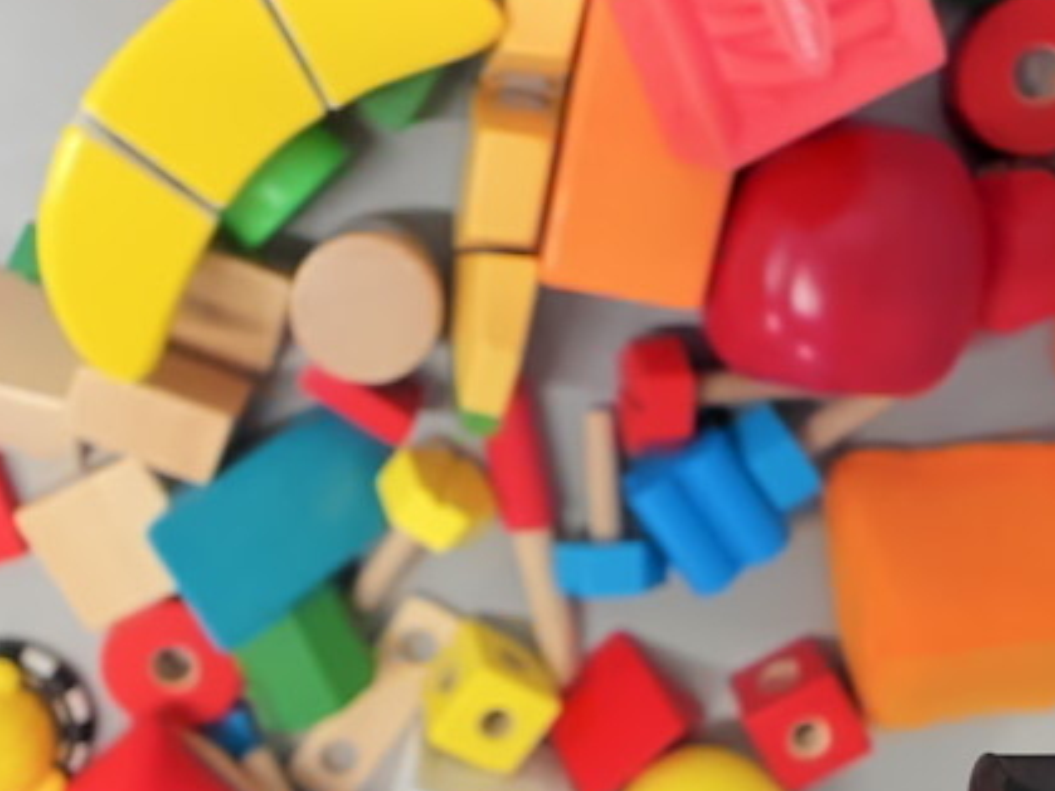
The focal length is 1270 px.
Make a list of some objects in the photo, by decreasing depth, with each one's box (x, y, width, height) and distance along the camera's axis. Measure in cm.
1. teal wooden block: [234, 584, 139, 149]; 39.6 cm
2. teal wooden block: [151, 411, 239, 239]; 37.6 cm
3. teal wooden block: [8, 222, 32, 63]; 36.3 cm
4. teal wooden block: [355, 68, 88, 63]; 35.0 cm
5. red toy apple: [705, 123, 282, 273]; 32.8 cm

